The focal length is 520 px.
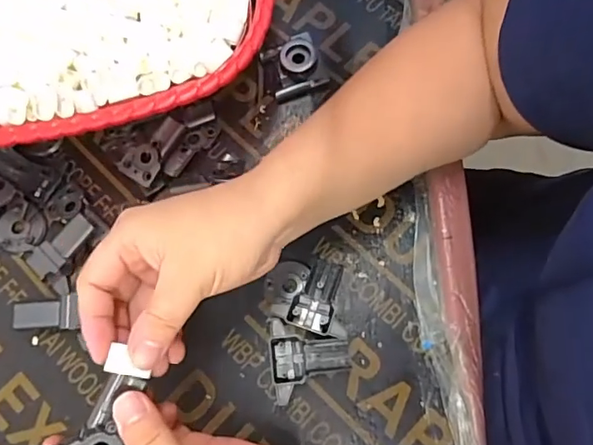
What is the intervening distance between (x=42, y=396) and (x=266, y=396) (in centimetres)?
17.0

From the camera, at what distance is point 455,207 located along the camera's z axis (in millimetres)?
399

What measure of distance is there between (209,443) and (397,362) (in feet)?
0.478

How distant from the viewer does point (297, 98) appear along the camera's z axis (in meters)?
0.447

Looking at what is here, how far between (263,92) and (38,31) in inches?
7.26

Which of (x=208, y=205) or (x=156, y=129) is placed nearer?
(x=208, y=205)

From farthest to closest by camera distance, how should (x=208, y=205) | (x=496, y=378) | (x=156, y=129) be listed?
(x=156, y=129) → (x=496, y=378) → (x=208, y=205)

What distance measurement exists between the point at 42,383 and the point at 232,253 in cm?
21.7

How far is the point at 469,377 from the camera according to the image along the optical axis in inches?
14.53

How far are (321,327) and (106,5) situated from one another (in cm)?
32.0

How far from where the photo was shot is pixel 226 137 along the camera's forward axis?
1.445ft

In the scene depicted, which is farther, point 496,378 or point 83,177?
point 83,177

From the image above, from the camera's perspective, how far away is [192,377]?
15.28 inches

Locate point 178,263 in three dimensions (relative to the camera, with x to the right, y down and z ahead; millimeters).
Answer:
(-64, 22, 280)

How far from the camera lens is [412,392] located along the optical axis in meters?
0.375

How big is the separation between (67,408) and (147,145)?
21.1 cm

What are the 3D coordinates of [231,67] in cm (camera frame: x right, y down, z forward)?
(-4.7, -11.2, 37.6)

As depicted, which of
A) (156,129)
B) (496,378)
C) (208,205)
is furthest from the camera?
(156,129)

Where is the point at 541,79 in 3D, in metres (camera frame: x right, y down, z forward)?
(0.139, -0.081, 0.293)

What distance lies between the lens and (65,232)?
41.5 centimetres

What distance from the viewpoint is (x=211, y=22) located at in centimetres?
41.2

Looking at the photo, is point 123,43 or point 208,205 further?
point 123,43

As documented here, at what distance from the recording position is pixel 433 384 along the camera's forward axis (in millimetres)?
375
